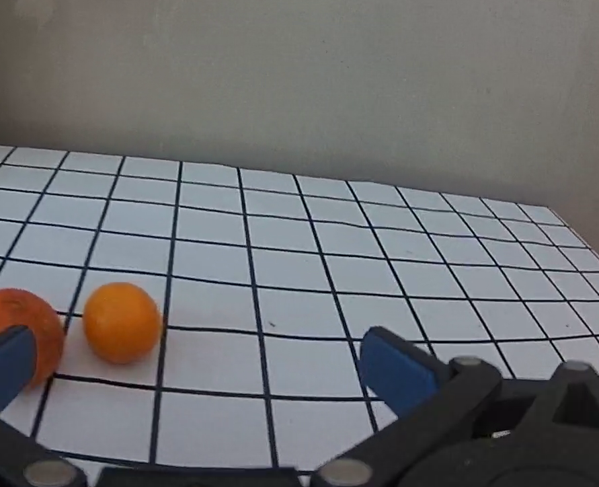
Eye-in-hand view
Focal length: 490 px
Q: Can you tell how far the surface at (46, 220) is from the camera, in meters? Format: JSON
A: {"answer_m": 0.29}
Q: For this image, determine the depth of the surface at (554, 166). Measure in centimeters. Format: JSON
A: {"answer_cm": 49}
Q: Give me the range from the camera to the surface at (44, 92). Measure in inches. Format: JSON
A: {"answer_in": 15}
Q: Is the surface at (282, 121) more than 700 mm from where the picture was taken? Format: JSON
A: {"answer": false}
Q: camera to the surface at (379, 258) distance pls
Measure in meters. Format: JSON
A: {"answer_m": 0.34}
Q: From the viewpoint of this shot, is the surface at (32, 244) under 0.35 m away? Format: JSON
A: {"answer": true}
